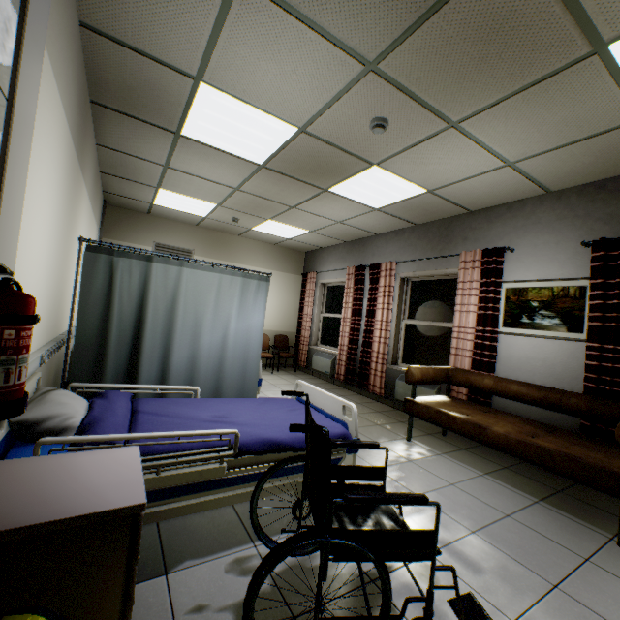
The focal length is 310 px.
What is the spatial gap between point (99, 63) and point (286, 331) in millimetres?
6713

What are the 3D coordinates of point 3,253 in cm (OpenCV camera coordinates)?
(-124, -23, 125)

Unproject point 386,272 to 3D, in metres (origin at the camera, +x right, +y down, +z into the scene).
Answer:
(1.44, -0.70, 5.86)

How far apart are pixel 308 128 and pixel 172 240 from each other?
5.02 metres

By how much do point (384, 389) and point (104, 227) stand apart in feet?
21.2

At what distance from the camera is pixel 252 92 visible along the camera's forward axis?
2650 mm

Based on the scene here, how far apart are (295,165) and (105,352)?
293 centimetres

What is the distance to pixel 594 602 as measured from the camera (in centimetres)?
176

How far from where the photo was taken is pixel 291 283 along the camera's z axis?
8.64 meters

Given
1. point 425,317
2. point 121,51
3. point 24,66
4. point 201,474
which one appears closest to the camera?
point 24,66

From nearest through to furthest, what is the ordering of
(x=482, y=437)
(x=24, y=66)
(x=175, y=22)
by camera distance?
(x=24, y=66) → (x=175, y=22) → (x=482, y=437)

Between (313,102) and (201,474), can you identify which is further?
(313,102)

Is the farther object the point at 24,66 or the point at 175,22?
the point at 175,22

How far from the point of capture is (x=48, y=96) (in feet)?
5.48

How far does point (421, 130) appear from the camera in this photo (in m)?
2.91

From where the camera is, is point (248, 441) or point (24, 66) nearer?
point (24, 66)

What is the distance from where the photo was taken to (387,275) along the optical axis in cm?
575

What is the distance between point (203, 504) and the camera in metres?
1.85

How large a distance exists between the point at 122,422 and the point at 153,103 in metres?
2.88

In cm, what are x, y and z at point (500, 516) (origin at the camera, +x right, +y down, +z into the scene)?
(154, 167, 250)

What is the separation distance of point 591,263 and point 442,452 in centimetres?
266

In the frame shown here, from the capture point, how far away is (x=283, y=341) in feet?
27.6

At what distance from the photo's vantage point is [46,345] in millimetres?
2334
